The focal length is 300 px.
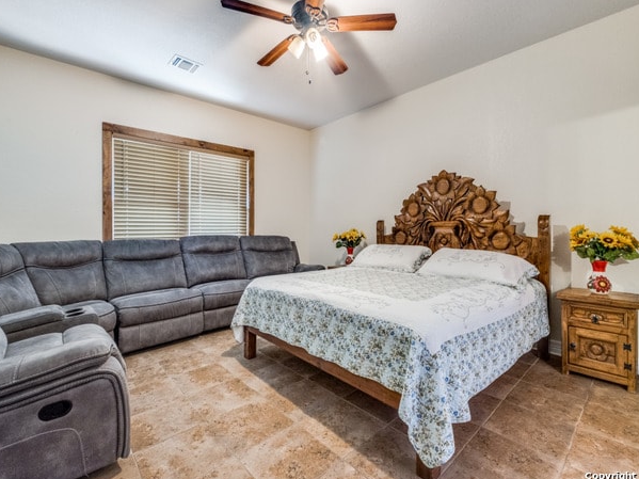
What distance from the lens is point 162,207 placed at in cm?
397

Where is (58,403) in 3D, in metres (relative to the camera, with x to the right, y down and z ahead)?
(-1.10, 0.69, 1.29)

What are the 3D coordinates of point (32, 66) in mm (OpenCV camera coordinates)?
(-2838, -1714, 3037)

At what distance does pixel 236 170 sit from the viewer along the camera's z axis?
181 inches

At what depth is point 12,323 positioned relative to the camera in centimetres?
190

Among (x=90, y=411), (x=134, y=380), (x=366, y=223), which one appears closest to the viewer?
(x=90, y=411)

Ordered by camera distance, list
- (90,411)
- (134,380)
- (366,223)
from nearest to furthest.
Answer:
1. (90,411)
2. (134,380)
3. (366,223)

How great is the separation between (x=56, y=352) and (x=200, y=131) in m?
3.51

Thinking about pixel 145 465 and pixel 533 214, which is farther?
pixel 533 214

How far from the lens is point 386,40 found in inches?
105

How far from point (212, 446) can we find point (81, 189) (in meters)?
3.13

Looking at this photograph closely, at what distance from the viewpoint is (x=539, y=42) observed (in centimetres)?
276

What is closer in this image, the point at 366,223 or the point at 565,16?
the point at 565,16

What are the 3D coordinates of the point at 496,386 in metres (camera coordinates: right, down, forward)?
(1.31, 1.08, 2.19)

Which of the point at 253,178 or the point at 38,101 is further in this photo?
the point at 253,178

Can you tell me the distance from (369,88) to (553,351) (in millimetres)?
3411

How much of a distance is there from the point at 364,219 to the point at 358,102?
162cm

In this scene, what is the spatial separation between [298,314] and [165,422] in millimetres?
1005

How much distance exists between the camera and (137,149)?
373 centimetres

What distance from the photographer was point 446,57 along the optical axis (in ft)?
9.80

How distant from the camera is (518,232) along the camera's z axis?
2.94 meters

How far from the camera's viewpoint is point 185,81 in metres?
3.56

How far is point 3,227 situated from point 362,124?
4.25m
